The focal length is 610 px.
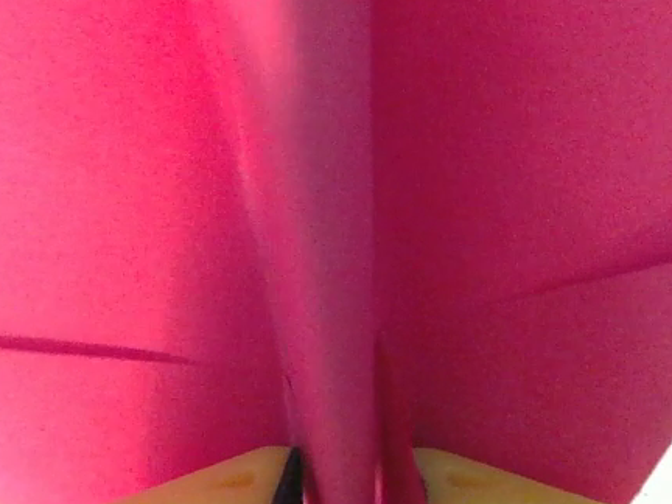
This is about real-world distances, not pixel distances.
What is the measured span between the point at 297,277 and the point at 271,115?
0.074 ft

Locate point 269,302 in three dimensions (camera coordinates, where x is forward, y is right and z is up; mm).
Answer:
(91, -10, -7)

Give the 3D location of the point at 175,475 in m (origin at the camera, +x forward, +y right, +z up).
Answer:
(0.097, -0.026, -0.036)

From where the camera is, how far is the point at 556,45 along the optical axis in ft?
0.267

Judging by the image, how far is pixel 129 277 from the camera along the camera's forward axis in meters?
0.091

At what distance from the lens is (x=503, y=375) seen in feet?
0.297

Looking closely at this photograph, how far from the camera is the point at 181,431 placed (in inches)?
3.77

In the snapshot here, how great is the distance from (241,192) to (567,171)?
4.6 cm

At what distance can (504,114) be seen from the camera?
8.4 centimetres

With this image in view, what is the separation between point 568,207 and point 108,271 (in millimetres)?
68

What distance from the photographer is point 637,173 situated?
3.33 inches

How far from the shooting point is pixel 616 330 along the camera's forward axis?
0.089 m

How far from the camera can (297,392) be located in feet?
0.298

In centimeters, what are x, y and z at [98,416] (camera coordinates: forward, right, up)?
(9.7, -3.8, -2.6)

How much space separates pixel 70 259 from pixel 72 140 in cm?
1.8

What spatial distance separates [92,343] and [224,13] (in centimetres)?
5.3

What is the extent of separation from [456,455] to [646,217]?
0.146ft

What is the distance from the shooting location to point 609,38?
0.266ft
